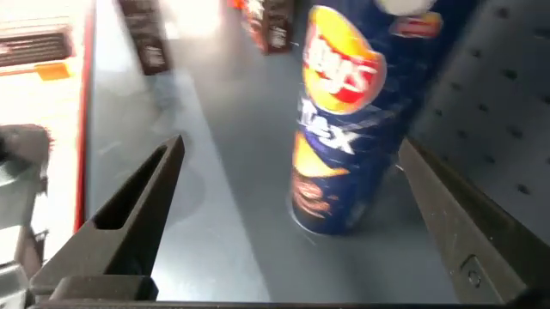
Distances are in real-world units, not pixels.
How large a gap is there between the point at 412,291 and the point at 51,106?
68.1 centimetres

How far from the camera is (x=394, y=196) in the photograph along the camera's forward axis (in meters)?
0.28

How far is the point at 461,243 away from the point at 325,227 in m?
0.16

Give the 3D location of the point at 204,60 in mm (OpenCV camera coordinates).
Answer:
(-103, -138, 414)

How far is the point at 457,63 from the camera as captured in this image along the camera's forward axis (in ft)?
0.62

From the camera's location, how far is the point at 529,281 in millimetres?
62

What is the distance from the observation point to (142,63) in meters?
0.37

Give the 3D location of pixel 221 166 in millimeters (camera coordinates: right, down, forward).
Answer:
(-55, 13, 297)

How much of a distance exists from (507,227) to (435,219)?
0.071 ft

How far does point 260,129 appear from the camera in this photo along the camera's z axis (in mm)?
330

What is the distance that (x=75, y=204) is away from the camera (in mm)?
265

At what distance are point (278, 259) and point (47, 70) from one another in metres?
0.67

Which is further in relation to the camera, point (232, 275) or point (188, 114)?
point (188, 114)

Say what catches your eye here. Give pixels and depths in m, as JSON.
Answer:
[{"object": "grey shelf", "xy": [215, 224], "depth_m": 0.257}, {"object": "perforated back panel", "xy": [507, 94], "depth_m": 0.165}]

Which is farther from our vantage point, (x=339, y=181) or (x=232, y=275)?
(x=232, y=275)

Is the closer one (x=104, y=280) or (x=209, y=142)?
(x=104, y=280)

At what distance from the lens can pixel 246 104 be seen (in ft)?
1.17

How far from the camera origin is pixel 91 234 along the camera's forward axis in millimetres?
73
